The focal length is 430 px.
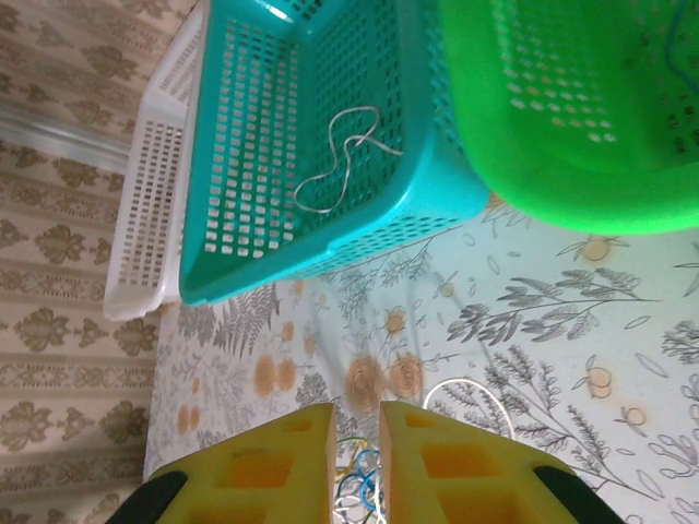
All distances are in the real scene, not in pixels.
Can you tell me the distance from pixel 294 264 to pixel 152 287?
458 mm

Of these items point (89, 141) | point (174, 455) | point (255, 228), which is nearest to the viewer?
point (255, 228)

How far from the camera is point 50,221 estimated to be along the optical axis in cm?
70.2

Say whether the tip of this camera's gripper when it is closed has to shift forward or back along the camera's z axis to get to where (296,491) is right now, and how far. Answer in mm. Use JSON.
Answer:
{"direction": "back", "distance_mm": 34}

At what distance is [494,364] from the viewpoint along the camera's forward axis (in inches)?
9.26

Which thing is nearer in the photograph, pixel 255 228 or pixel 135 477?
pixel 255 228

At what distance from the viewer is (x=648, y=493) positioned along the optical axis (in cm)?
17.2

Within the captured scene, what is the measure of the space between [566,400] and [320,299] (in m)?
0.216

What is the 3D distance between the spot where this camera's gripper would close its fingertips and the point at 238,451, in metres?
0.030

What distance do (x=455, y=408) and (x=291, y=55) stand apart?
0.390 meters

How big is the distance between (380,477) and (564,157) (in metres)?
0.228

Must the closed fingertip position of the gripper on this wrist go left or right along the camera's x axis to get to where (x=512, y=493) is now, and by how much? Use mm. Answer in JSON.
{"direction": "right", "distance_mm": 21}

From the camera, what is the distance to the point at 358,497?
0.963 feet

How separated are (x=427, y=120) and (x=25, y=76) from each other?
28.01 inches

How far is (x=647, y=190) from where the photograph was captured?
0.107 m

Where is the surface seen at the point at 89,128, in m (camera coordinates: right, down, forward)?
(-0.457, -0.231, 0.731)

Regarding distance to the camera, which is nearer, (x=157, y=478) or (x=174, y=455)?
(x=157, y=478)

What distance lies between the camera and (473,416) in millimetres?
239

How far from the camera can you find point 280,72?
0.441 m

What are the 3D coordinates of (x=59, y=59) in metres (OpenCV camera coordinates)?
(-0.406, -0.280, 0.583)

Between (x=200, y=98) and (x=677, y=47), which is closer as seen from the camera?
(x=677, y=47)

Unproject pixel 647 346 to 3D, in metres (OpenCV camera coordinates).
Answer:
(0.127, 0.037, 0.182)

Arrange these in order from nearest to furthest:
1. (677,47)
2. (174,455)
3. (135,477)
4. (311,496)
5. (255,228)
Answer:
(311,496) < (677,47) < (255,228) < (174,455) < (135,477)

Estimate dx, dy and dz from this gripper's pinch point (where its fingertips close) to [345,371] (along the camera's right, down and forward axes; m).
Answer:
(-0.007, 0.049, 0.236)

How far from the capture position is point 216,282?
283 millimetres

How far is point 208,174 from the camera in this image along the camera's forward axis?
1.224 feet

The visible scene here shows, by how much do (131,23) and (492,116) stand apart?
55.4 cm
